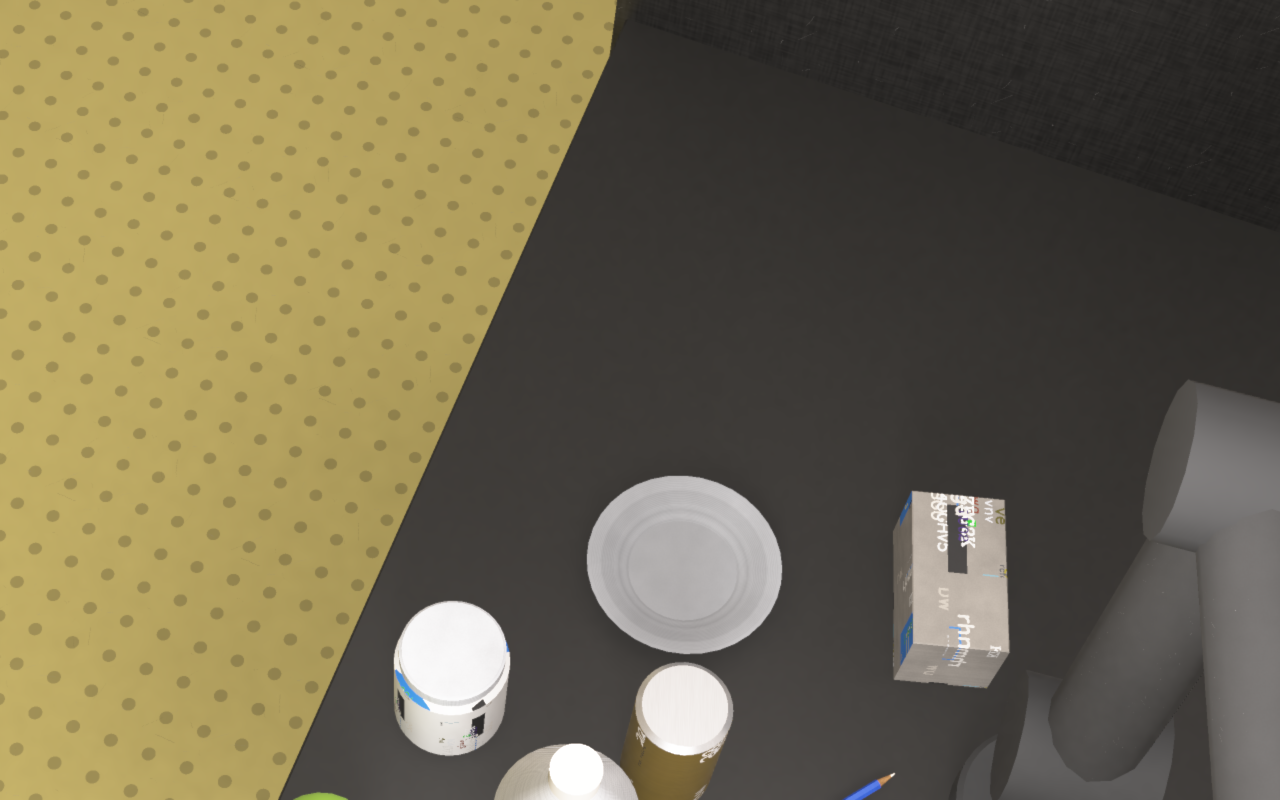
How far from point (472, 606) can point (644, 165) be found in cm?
48.8

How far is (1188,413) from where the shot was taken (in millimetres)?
1122

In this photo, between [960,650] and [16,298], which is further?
[16,298]

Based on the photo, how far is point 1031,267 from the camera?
69.33 inches

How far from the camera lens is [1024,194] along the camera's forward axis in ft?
5.900

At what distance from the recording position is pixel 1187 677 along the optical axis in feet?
4.089

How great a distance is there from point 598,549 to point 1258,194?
654 mm

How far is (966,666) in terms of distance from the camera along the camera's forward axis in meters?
1.533

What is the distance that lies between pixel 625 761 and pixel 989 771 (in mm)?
260

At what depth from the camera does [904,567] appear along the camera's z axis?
5.127 feet

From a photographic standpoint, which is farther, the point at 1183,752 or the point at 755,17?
the point at 755,17

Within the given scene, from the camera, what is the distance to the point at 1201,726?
1.568 m

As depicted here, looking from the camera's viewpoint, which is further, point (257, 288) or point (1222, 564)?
point (257, 288)

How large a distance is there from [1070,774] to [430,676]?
1.399ft

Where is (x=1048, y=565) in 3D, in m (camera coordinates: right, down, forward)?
(0.315, 0.128, 1.623)

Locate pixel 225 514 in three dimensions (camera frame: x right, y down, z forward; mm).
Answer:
(-444, 123, 2251)

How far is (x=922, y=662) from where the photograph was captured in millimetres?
1531
